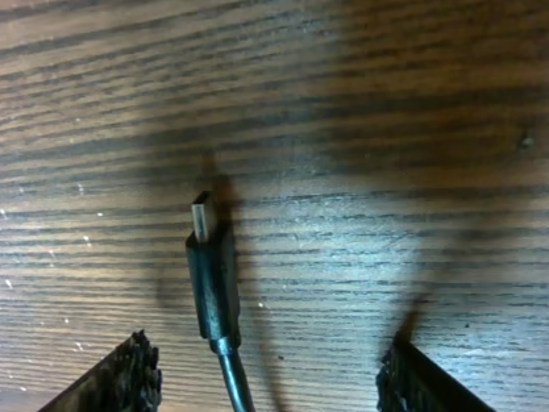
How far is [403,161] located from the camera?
0.229 feet

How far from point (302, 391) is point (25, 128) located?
9.1 centimetres

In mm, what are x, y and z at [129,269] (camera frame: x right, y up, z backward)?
(-34, -15, -101)

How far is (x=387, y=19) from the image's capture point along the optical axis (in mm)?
58

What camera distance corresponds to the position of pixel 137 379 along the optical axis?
0.079m

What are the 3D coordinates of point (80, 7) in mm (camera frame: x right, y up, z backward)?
(-30, 31, -67)

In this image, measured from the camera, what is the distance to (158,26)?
6.6 centimetres

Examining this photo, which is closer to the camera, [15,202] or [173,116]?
[173,116]

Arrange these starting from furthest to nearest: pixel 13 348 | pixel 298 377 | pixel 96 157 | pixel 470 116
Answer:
pixel 13 348 → pixel 298 377 → pixel 96 157 → pixel 470 116

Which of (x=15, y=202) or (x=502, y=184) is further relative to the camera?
(x=15, y=202)

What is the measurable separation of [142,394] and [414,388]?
5.1 cm

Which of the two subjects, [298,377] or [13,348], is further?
[13,348]

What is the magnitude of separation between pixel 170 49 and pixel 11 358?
12.6 centimetres

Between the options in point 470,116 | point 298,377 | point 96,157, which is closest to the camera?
point 470,116

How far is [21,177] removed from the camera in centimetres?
9.1

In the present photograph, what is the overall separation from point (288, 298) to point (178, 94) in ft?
0.161

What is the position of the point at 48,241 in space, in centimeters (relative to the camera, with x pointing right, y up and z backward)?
(-5.4, -0.8, -10.2)

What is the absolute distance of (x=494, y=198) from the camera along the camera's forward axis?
2.75 inches

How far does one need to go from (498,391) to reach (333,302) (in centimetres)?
4.5

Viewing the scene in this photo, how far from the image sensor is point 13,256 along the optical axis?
10.8cm

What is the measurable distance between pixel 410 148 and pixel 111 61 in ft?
0.168

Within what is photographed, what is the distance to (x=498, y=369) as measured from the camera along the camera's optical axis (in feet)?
0.305

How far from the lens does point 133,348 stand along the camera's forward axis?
0.084m
